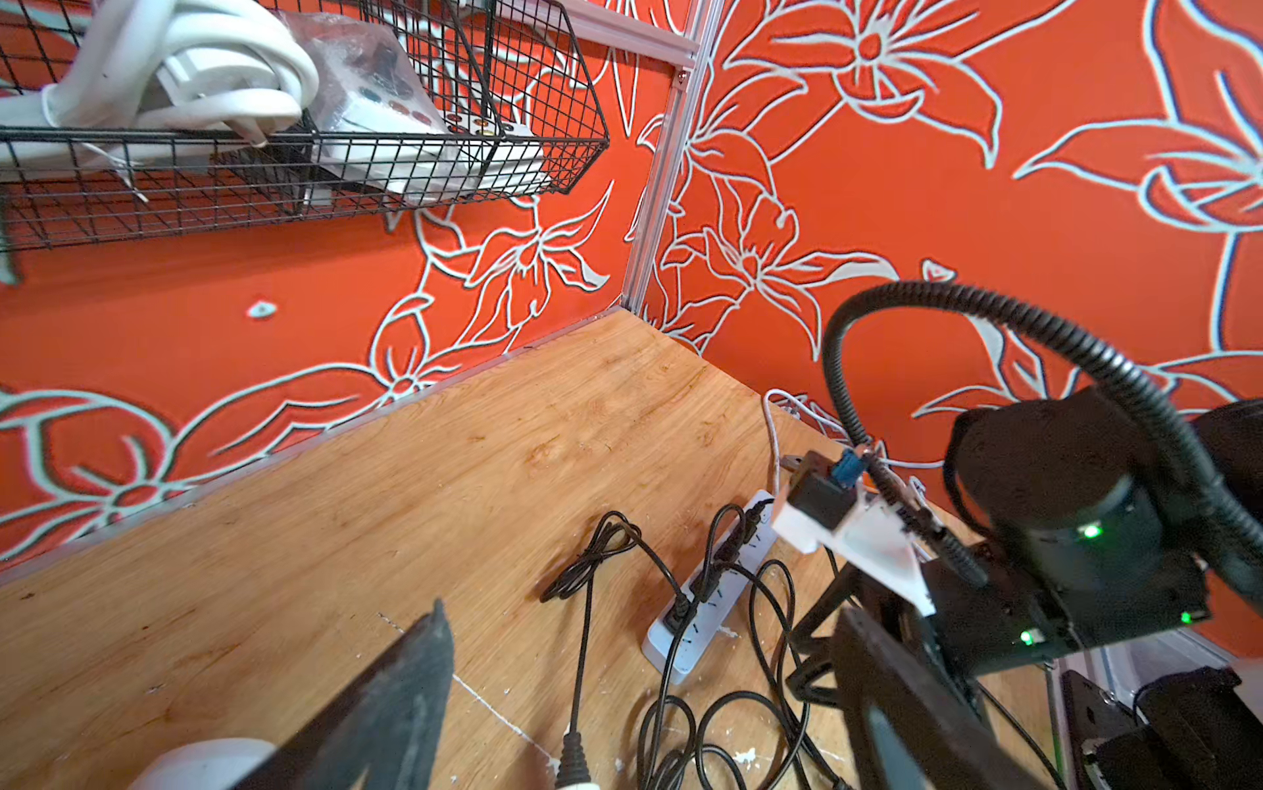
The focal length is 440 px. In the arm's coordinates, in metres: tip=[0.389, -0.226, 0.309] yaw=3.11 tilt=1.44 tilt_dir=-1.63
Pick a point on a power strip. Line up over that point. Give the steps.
Power strip: pixel (690, 632)
Going straight down, the gripper lands: below the image
Error right in the image ≈ 0.108 m
Error up in the image ≈ 0.153 m
Image right, in the arm's axes = (cos(yaw), sin(yaw)) = (cos(3.11), sin(3.11)) = (-1.000, 0.032)
Image up, in the arm's axes = (-sin(yaw), cos(yaw)) = (-0.032, -1.000)
Move = error right × image right + error up × image up = 0.108 × (-1.000, 0.032) + 0.153 × (-0.032, -1.000) = (-0.113, -0.150) m
Goal = tip + move = (0.389, -0.226) + (-0.113, -0.150) = (0.276, -0.376) m
Distance to move = √((-0.113)² + (-0.150)²) = 0.188 m
Already lined up (within 0.02 m)? 0.188 ≥ 0.02, so no
